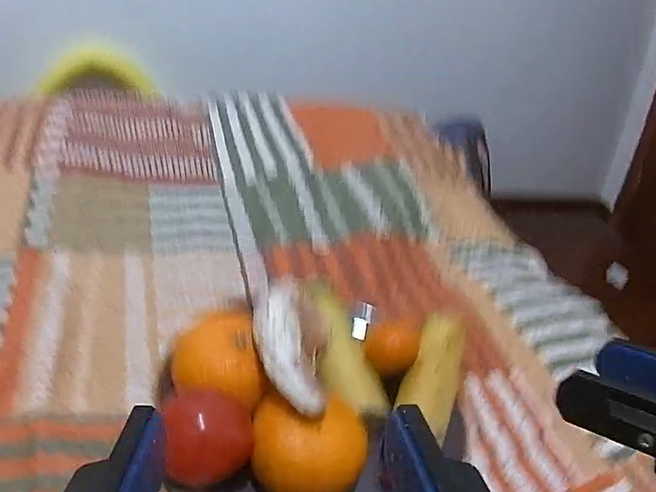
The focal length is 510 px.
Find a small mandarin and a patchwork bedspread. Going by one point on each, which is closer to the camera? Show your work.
Small mandarin: at (392, 346), depth ≈ 30.5 cm
Patchwork bedspread: at (110, 283), depth ≈ 40.0 cm
Depths: 30.5 < 40.0
Answer: small mandarin
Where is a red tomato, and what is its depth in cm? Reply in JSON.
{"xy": [208, 436], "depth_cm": 23.2}
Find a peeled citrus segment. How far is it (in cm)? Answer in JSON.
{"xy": [288, 353], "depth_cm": 24.8}
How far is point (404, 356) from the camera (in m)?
0.307
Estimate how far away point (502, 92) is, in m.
1.553
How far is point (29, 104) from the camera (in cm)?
55.2
